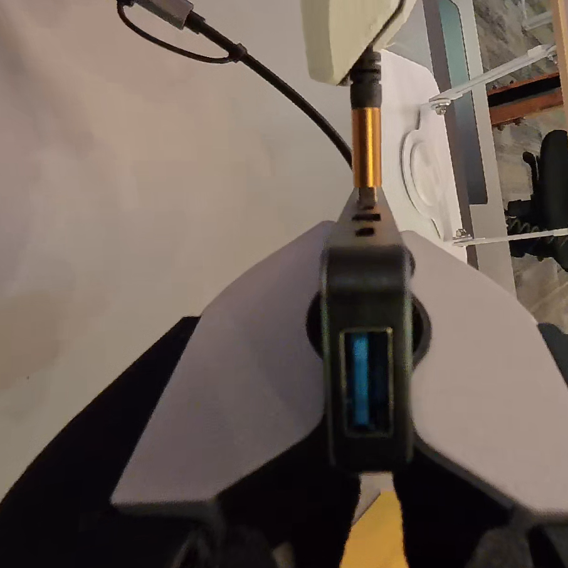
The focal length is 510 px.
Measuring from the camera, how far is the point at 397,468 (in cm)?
6.7

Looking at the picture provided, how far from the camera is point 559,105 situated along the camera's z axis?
2413mm

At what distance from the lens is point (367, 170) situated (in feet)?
0.371

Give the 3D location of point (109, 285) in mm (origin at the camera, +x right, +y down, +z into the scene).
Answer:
(-71, 0, 238)

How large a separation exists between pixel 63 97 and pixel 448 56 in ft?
1.586

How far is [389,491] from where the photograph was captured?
0.377 m

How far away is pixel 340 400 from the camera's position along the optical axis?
6.4 centimetres

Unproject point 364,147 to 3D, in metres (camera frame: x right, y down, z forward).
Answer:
(0.020, -0.031, 0.112)

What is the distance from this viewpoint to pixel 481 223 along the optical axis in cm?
59.4

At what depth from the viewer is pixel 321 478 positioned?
7.2cm

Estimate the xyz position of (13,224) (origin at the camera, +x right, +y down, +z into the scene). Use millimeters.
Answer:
(-98, -23, 213)

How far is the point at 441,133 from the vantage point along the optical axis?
51.8 cm

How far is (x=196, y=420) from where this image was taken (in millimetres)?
78
